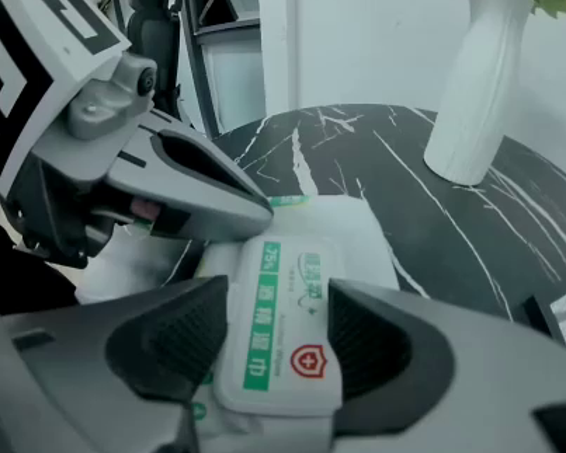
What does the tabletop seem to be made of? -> Dark marble or marble-look stone
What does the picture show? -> A gripper's fingers are around a white and green pack of alcohol wipes on a dark, white-veined table, with a white vase behind and another gripper reaching in from the left.
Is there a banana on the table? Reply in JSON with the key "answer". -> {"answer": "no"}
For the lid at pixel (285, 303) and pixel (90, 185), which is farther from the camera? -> lid at pixel (285, 303)
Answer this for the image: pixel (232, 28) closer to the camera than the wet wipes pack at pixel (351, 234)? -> no
